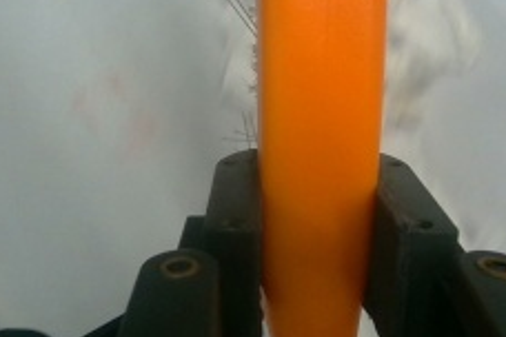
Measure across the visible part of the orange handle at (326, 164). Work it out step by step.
Actual size ≈ 2.1 cm
Edges: (260, 164), (376, 164)
Size in pixels = 376 − 260 = 116 px
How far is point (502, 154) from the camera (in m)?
0.226
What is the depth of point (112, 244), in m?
0.234
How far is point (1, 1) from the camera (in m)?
0.274
